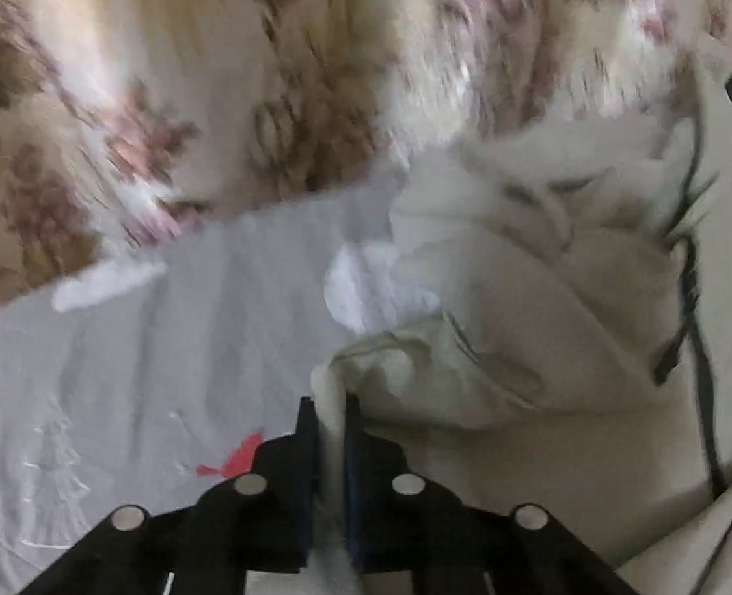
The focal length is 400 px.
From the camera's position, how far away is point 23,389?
15.5cm

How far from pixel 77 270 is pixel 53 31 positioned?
0.825 ft

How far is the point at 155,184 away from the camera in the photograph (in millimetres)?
190

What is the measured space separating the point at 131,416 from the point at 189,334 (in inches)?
1.91

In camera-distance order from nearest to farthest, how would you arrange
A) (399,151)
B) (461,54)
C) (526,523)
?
(526,523)
(461,54)
(399,151)

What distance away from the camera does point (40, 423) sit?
146 millimetres

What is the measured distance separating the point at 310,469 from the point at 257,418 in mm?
79

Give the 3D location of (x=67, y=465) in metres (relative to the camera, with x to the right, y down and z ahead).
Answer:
(-0.137, 0.079, 0.136)

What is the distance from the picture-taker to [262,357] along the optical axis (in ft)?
0.56

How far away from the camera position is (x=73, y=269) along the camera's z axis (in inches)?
11.74

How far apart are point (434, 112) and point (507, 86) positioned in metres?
0.07

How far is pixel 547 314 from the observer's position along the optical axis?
4.96 inches

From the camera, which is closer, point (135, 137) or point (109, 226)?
point (135, 137)

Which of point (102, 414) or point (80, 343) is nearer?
point (102, 414)

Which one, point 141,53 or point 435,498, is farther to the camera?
point 141,53

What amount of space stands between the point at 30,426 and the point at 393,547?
195 mm

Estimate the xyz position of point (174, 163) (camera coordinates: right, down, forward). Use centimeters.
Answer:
(-9.9, -7.2, 18.6)

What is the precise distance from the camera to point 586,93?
14.43 inches

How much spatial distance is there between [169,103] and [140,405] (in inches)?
5.67

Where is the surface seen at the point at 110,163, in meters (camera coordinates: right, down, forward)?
(-0.139, -0.076, 0.179)

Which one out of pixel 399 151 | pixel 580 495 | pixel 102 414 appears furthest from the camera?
pixel 399 151

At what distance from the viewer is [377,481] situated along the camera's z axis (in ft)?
0.26

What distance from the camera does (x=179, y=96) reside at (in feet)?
0.53
